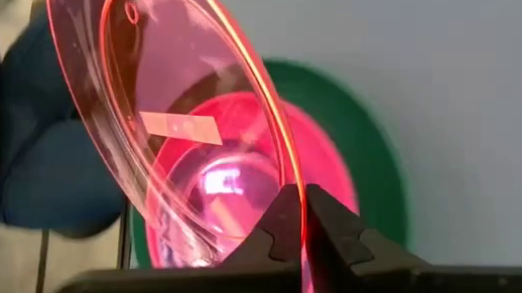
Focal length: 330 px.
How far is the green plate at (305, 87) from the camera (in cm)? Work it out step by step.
Physical size ≈ 14.4 cm
Edge pixels: (297, 64), (407, 227)
Size in the image = √((407 - 297)² + (227 - 64)²) = 197 px
Depth = focal length × physical size / size in the image = 330 × 14.4 / 197 = 24.1 cm
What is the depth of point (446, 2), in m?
0.24
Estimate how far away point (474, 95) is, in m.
0.23
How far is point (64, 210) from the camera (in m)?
0.63
